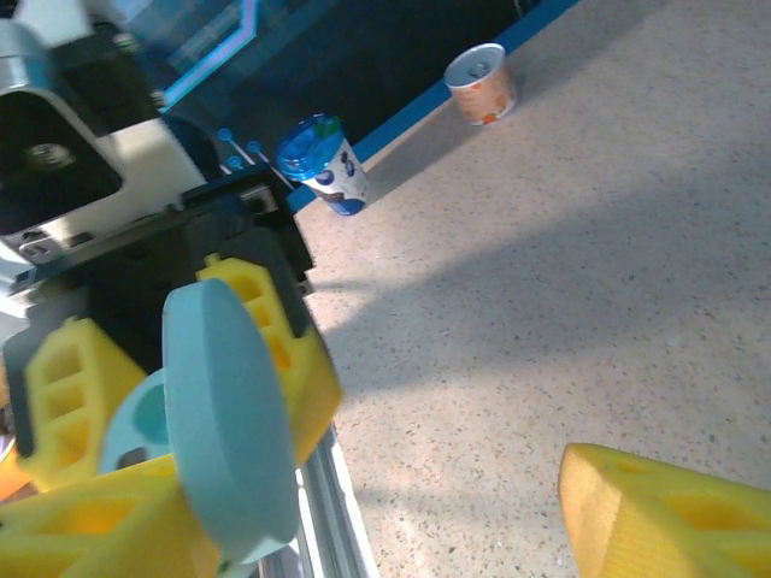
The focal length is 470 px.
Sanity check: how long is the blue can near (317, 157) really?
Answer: 12.3 centimetres.
